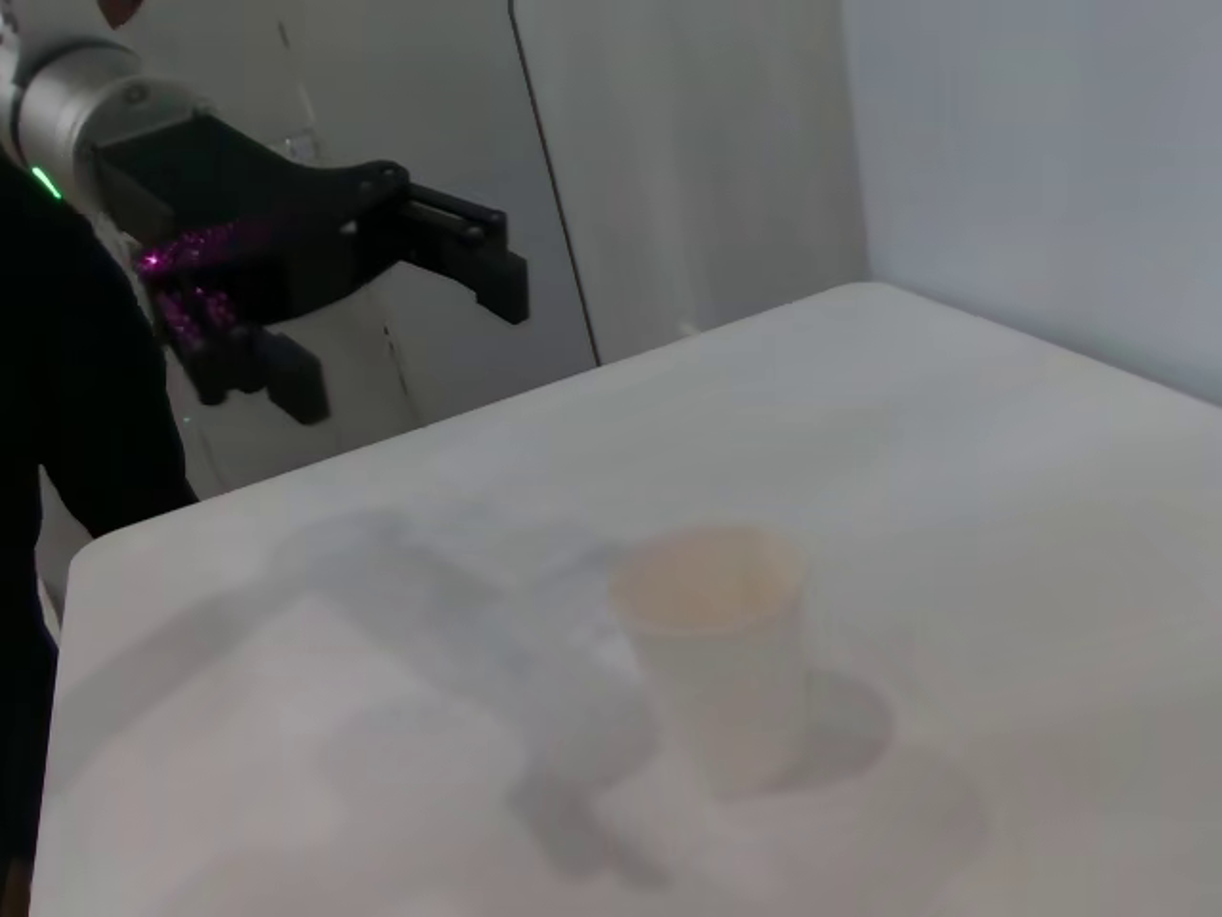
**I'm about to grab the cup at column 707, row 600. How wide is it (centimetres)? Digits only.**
5.9

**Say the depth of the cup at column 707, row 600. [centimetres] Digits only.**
45.1

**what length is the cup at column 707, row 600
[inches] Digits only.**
3.8

